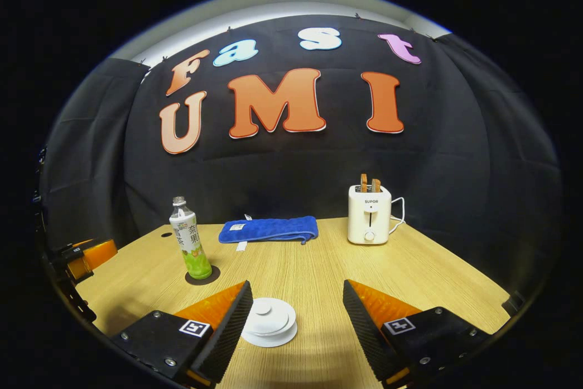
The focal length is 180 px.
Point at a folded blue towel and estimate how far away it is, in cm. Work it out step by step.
Pixel: (270, 229)
Endpoints: (218, 235), (318, 229)
Apparent size = sqrt((318 - 218)^2 + (235 - 229)^2) = 100 px
Real size: about 36.3 cm
Distance from the camera = focal length * real size / apparent size = 180 * 36.3 / 100 = 65.3 cm
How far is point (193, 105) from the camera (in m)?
0.574
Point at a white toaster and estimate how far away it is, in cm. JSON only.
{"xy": [369, 214], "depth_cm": 47.8}
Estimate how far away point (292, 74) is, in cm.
54.7
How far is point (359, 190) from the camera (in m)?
0.587
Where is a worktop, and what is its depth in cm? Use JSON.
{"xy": [316, 268], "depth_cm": 40.9}
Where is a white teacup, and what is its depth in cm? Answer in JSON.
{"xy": [269, 323], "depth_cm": 17.7}
